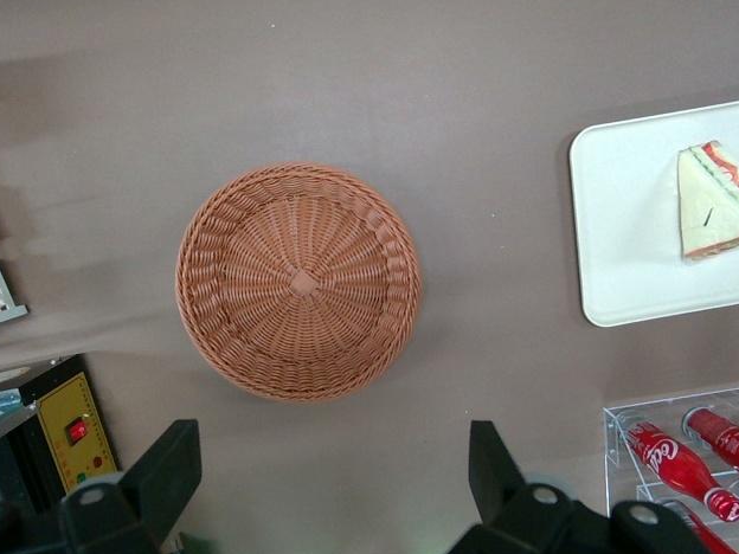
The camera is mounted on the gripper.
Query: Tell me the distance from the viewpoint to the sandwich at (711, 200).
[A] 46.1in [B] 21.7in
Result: B
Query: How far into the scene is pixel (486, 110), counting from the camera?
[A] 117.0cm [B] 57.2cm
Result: B
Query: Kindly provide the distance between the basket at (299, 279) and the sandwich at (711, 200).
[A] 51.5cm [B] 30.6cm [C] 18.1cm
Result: A
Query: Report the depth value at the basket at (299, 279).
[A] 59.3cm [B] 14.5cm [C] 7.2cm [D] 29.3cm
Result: A
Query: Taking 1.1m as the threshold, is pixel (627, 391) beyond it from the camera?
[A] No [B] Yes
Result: A
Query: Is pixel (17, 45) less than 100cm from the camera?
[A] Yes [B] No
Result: A
